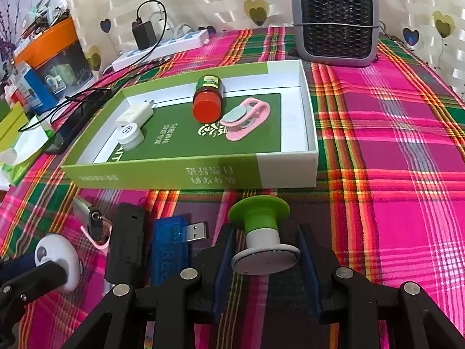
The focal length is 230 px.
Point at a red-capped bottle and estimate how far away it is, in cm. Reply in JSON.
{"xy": [208, 98], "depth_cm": 20.2}
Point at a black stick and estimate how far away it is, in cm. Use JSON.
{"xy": [126, 243], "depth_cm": 11.8}
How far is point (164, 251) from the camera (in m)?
0.12
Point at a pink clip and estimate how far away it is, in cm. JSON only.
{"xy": [245, 118], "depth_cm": 19.0}
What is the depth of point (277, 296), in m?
0.11
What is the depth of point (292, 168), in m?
0.14
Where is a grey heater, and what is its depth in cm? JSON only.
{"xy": [336, 23], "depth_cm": 23.5}
